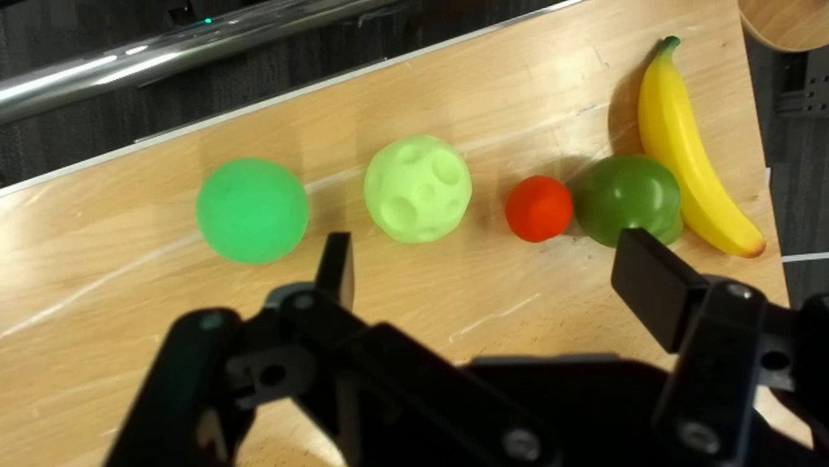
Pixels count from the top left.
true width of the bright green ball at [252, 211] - 58 mm
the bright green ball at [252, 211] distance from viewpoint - 244 mm
